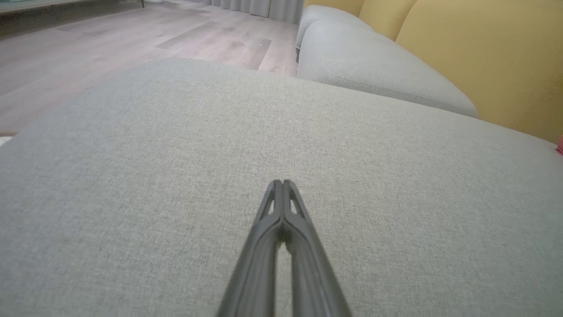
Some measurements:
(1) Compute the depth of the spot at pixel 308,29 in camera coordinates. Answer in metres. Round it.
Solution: about 1.39 metres
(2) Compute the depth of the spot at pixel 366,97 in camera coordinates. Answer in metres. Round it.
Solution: about 0.40 metres
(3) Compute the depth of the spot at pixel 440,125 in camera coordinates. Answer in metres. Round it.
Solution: about 0.35 metres
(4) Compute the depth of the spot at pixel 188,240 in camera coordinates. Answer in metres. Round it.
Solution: about 0.16 metres
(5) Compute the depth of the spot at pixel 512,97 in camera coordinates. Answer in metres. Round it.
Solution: about 0.62 metres
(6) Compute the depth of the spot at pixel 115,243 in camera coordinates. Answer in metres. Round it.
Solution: about 0.15 metres
